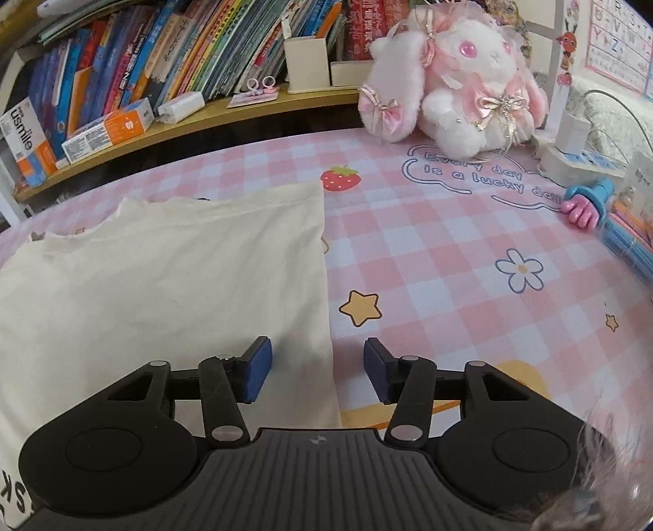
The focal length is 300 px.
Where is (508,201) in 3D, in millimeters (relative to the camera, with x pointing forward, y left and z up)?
(235, -179, 63)

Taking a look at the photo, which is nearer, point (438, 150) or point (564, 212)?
point (564, 212)

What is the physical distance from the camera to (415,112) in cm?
26.0

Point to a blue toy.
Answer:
(591,200)

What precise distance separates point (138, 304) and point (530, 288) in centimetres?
28.6

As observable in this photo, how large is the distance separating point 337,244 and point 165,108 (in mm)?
306

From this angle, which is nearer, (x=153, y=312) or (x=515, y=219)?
(x=153, y=312)

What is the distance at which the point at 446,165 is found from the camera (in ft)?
0.91

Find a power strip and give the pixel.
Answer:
(579,159)

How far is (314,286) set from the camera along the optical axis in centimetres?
19.3

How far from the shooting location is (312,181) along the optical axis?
0.27 metres

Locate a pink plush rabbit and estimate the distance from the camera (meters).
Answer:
(449, 77), 0.229 meters

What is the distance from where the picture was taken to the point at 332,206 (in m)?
0.25

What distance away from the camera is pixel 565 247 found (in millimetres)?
195

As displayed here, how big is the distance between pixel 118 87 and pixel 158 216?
10.39 inches

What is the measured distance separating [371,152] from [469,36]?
17.1 centimetres

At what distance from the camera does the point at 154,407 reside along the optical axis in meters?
0.06

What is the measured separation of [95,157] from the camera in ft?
1.08

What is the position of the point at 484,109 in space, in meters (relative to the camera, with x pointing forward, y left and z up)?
(0.239, -0.170, 0.162)

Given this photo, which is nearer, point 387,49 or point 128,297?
point 128,297
